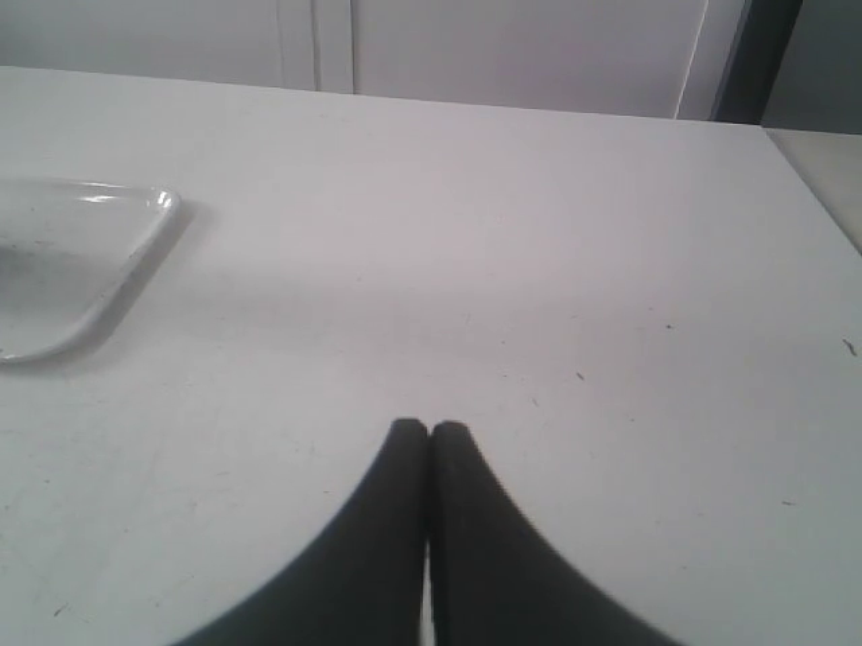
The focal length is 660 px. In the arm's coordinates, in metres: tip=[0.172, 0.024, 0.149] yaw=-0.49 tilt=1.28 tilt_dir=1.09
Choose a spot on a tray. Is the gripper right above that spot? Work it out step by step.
Tray: at (94, 256)
Going straight down, the gripper lands: below the image
Gap right in the image ≈ -0.217 m
Gap up in the image ≈ 0.288 m
Image right, in the arm's axes = (cos(yaw), sin(yaw)) = (cos(-0.49), sin(-0.49)) = (0.882, -0.471)
Image up, in the arm's axes = (-sin(yaw), cos(yaw)) = (0.471, 0.882)
Move = gap right · image right + gap up · image up = -0.217 · (0.882, -0.471) + 0.288 · (0.471, 0.882) = (-0.056, 0.356) m
New position = tip + move = (0.172, 0.024) + (-0.056, 0.356) = (0.116, 0.380) m
Distance to move = √((-0.056)² + 0.356²) = 0.360 m
Lined up (within 0.02 m)? 0.360 ≥ 0.02, so no
